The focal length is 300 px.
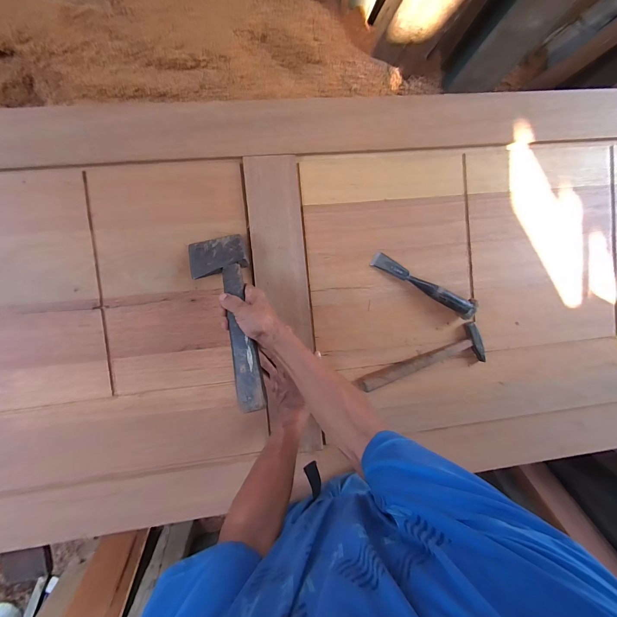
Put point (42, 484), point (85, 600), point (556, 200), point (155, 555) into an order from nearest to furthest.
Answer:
1. point (42, 484)
2. point (556, 200)
3. point (85, 600)
4. point (155, 555)

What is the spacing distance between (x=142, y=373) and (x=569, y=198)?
3.217 feet

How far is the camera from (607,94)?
0.627 meters

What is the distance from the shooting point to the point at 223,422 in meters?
0.624

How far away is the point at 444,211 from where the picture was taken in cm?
65.2

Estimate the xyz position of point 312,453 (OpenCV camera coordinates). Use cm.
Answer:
(0.8, 30.4, 63.7)

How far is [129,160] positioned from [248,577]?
697 millimetres

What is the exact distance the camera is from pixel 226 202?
0.600 metres

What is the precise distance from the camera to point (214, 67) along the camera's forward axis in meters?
0.611

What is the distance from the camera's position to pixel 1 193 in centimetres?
56.1

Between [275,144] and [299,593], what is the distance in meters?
0.662

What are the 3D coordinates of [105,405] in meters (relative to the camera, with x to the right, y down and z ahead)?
(-0.396, 0.189, 0.591)

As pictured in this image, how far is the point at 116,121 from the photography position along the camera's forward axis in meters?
0.584

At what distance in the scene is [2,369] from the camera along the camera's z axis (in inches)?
22.29

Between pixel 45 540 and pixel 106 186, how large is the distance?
68.6cm

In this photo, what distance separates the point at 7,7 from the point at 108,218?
422 mm

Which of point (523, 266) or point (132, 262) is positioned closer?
point (132, 262)

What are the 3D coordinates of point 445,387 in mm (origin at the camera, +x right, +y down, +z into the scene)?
(308, 178, 681)

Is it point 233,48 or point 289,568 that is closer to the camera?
point 289,568

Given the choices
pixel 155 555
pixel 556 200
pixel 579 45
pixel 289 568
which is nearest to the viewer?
pixel 289 568

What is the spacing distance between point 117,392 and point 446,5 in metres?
1.016

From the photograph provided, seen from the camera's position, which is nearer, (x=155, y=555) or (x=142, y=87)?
(x=142, y=87)

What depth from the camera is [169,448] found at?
0.630 m
